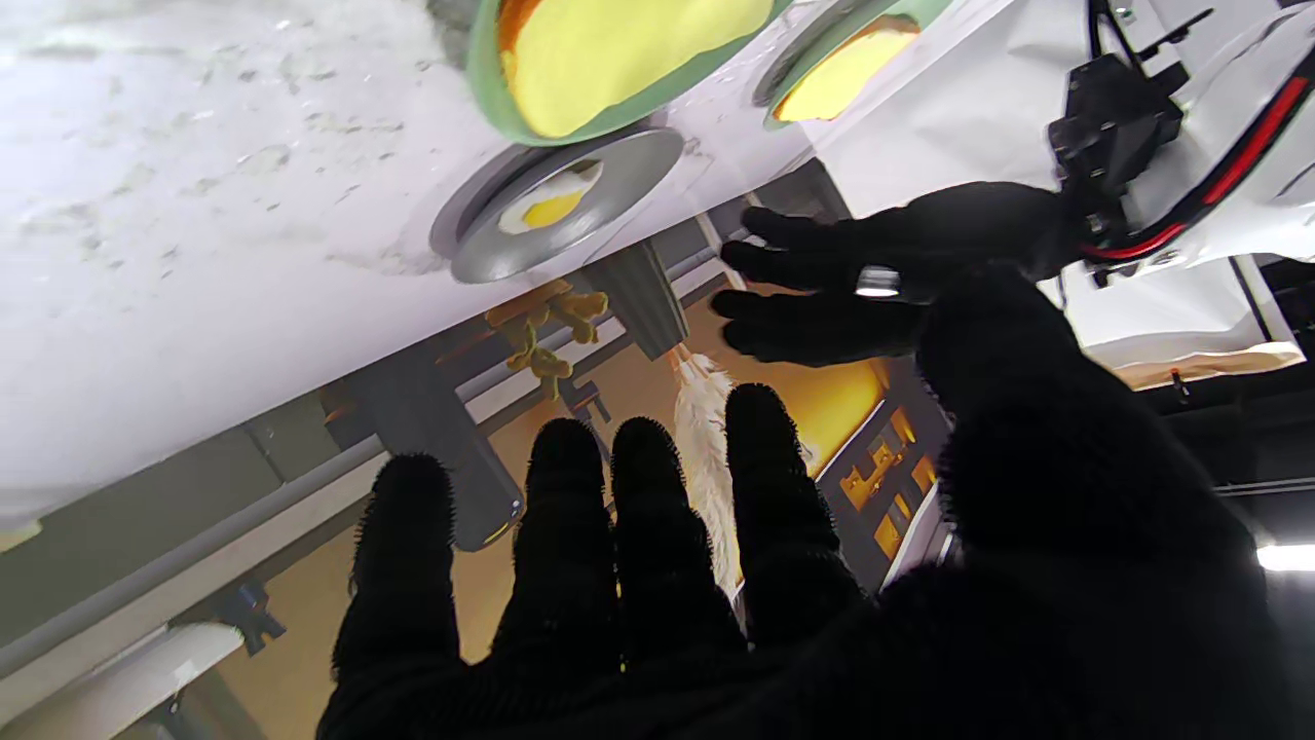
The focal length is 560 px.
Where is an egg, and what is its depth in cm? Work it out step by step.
Location: (550, 201)
Edges: (503, 232), (602, 170)
Apparent size = sqrt((602 - 503)**2 + (232 - 170)**2) = 117 px
Real size ~ 7.6 cm
Depth = focal length * real size / apparent size = 560 * 7.6 / 117 = 36.4 cm
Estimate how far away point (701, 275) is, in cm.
88.6
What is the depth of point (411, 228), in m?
0.31
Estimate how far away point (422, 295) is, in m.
0.43
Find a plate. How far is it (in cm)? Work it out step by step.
Location: (481, 243)
Edges: (452, 264), (676, 132)
Apparent size = sqrt((676 - 452)**2 + (264 - 132)**2) = 260 px
Real size ~ 16.4 cm
Depth = focal length * real size / apparent size = 560 * 16.4 / 260 = 35.3 cm
